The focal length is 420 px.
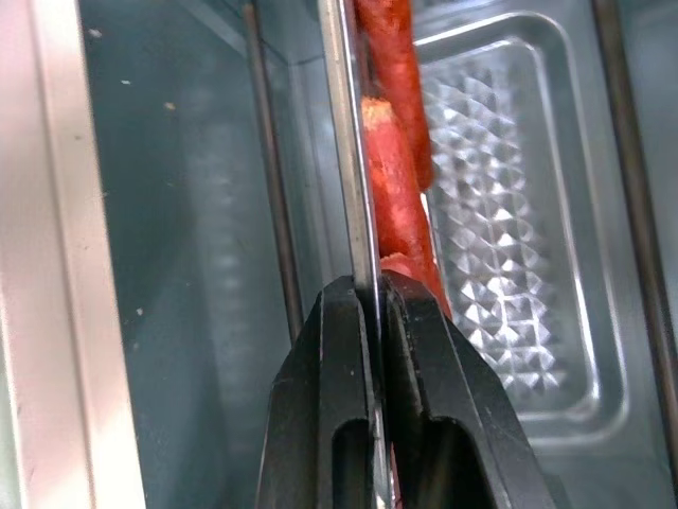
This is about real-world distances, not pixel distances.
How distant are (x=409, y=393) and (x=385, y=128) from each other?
6.8cm

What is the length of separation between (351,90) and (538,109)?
24.9cm

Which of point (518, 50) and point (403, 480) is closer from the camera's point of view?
point (403, 480)

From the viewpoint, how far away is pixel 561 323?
277 millimetres

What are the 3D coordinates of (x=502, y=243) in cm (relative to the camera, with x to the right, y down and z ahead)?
(11.5, -0.7, 28.5)

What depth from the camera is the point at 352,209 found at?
0.264 ft

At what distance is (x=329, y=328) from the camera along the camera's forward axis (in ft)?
0.23

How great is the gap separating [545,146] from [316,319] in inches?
10.47

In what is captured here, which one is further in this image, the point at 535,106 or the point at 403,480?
the point at 535,106

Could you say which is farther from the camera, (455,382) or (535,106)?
(535,106)

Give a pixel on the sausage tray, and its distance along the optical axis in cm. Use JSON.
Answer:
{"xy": [507, 213], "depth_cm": 28.6}

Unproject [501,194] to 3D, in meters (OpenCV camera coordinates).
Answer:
(0.116, -0.041, 0.288)

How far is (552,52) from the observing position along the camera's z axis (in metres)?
0.27

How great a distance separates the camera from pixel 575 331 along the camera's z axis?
0.903 feet

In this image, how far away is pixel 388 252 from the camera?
0.10m

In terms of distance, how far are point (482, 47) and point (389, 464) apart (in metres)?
0.29

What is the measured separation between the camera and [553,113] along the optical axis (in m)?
0.28

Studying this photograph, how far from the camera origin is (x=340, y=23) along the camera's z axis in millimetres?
80
